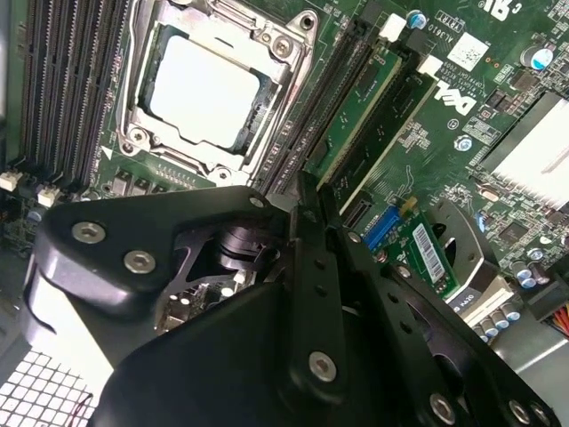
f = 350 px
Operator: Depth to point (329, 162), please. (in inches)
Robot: approximately 6.4 in
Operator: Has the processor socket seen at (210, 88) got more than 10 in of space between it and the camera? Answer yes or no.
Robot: no
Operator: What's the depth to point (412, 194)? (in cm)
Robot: approximately 18.9 cm
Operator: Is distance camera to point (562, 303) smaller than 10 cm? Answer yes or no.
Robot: no
